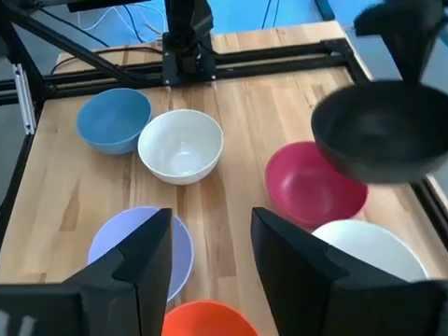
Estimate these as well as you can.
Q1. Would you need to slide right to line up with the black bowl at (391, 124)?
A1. Yes

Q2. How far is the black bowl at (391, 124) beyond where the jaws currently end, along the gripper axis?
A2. It's 272 mm.

